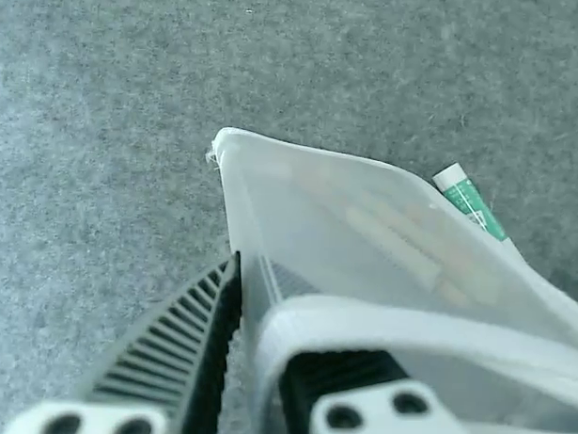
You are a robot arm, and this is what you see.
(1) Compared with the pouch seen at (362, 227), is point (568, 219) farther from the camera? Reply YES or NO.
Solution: YES.
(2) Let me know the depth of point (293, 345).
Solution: 0.090 m.
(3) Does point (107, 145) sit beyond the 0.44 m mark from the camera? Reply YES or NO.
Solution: NO.
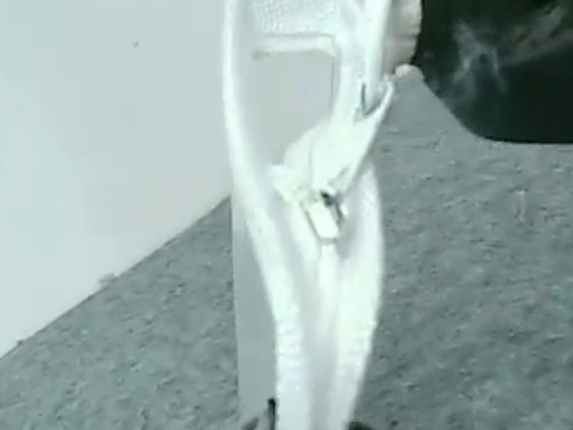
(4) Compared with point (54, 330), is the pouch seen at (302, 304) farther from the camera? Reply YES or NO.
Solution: NO.
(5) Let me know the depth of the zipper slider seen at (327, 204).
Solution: 0.125 m.
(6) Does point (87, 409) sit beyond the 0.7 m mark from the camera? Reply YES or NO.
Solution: NO.
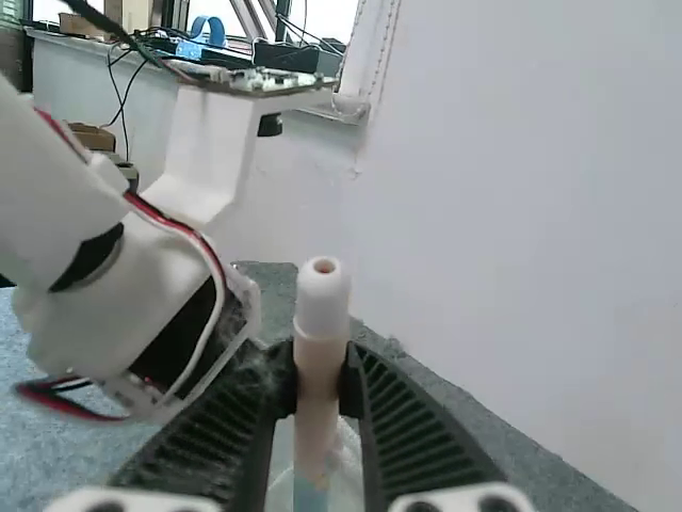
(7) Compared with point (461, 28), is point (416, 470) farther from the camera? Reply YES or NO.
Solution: NO.
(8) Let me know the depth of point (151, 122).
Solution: 1.087 m.
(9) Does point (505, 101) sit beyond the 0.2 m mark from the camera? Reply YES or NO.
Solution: YES.
